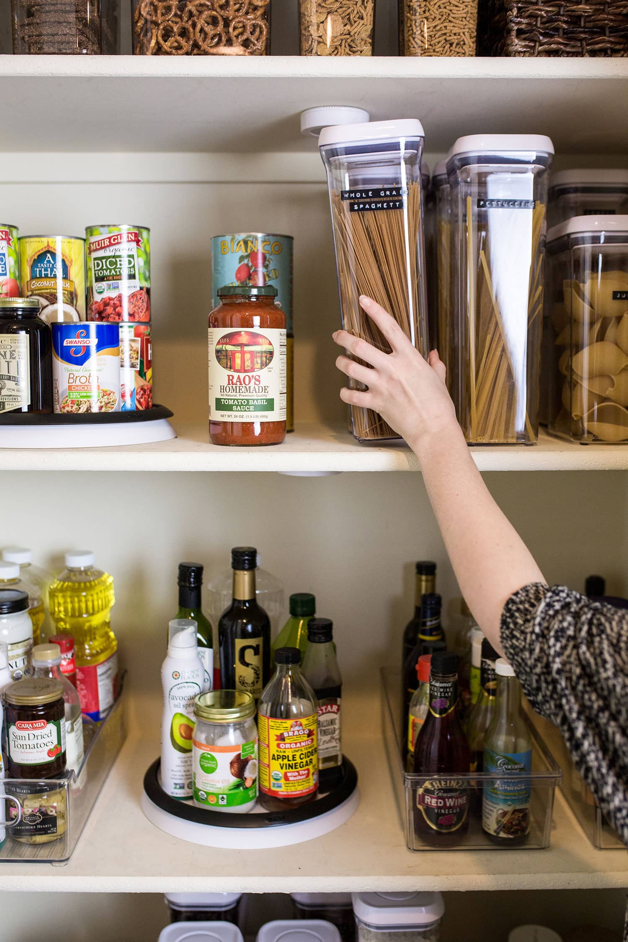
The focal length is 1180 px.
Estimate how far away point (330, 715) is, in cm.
144.5
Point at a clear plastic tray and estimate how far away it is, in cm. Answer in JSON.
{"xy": [475, 784], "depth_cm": 135.1}
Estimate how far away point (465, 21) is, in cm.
126.8
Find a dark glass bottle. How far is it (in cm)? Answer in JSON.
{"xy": [441, 760], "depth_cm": 136.2}
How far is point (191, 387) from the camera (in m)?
1.579
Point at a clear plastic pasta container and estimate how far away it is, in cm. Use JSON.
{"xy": [377, 235], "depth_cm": 128.4}
